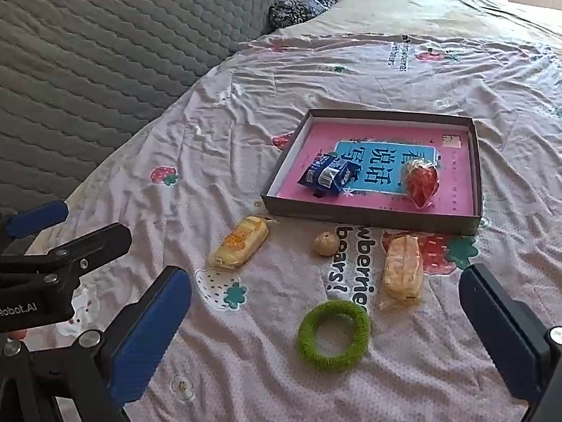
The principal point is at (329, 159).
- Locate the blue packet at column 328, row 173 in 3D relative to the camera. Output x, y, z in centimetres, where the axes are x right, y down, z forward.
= [0.1, -0.1, 47.3]
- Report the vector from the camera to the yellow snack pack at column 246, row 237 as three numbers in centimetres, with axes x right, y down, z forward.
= [-10.6, 8.3, 40.6]
